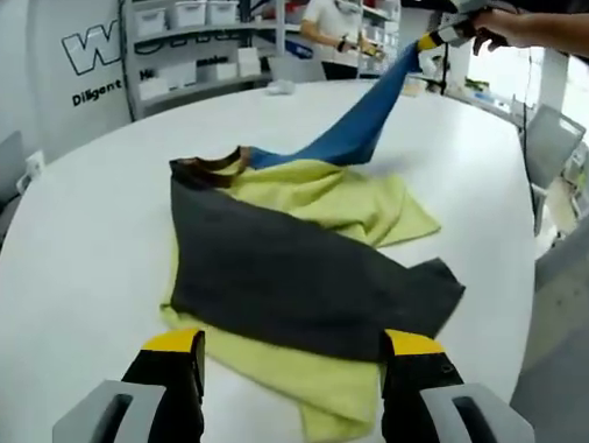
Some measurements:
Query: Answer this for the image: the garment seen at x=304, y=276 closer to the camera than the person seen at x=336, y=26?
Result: yes
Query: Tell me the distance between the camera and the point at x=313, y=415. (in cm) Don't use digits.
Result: thirteen centimetres
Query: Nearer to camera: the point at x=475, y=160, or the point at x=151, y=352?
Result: the point at x=151, y=352
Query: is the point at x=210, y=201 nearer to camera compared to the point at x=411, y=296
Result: no
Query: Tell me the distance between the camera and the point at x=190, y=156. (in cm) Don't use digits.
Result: forty-five centimetres
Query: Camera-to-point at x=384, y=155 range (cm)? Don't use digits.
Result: forty-five centimetres
